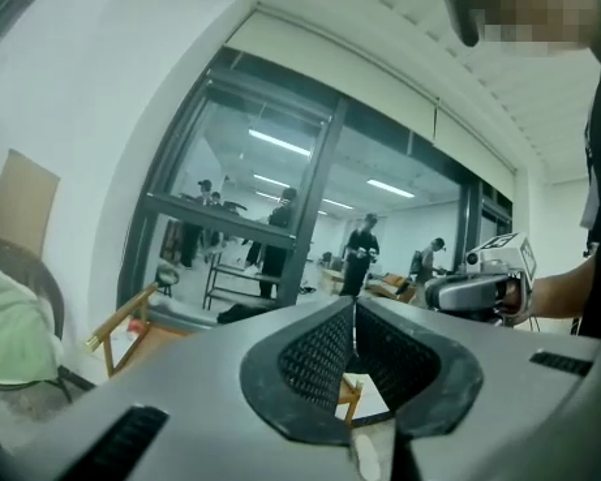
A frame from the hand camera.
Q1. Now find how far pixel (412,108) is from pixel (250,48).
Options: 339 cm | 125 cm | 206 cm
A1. 125 cm

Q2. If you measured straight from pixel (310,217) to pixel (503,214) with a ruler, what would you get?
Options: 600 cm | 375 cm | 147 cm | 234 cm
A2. 234 cm

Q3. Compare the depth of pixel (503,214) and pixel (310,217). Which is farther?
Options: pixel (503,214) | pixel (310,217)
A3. pixel (503,214)

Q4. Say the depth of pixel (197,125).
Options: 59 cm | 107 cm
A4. 107 cm

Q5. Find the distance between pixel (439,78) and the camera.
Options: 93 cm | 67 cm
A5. 93 cm

